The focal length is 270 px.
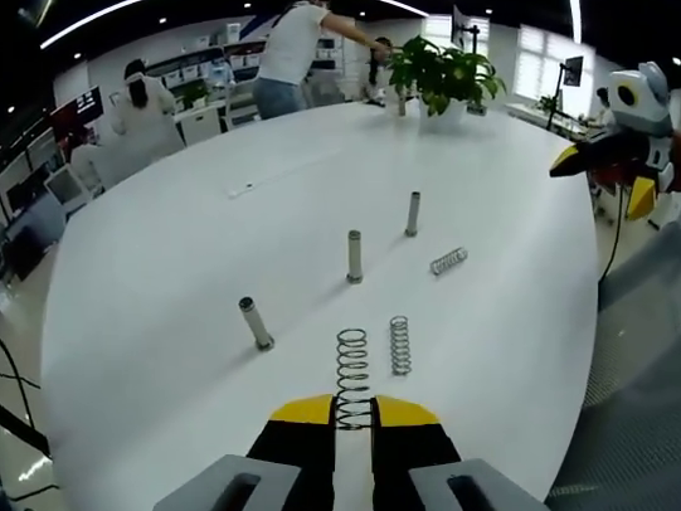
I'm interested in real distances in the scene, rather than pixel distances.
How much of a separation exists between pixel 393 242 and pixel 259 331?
0.635 feet

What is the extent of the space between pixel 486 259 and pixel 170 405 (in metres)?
0.374

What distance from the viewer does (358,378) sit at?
0.634ft

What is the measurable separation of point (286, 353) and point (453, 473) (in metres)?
0.186

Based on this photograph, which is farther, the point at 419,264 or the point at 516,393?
the point at 419,264

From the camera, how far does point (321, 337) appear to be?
0.226 m

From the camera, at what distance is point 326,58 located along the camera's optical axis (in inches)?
188.27

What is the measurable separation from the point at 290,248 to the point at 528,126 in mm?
1657

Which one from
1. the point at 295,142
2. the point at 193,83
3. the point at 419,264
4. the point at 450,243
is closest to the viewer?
the point at 419,264

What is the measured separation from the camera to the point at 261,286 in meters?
0.276

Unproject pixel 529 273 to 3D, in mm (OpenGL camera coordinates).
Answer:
(233, -19, -269)

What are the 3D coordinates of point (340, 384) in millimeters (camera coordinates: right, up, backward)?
(-1, -100, -190)

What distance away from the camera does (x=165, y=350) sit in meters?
0.215

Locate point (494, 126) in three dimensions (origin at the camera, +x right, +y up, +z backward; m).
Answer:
(0.682, 0.607, -0.964)

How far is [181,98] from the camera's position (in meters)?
2.666

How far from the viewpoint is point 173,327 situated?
0.236 m

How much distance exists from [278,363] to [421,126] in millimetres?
862

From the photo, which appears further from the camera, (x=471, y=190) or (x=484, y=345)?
(x=471, y=190)

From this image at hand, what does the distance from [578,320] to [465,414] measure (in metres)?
0.192

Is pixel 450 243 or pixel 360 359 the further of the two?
pixel 450 243

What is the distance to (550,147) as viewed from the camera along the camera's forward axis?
0.817 meters

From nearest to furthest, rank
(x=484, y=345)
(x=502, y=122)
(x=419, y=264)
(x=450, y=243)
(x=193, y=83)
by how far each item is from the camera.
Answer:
(x=484, y=345) → (x=419, y=264) → (x=450, y=243) → (x=502, y=122) → (x=193, y=83)

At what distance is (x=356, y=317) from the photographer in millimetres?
241
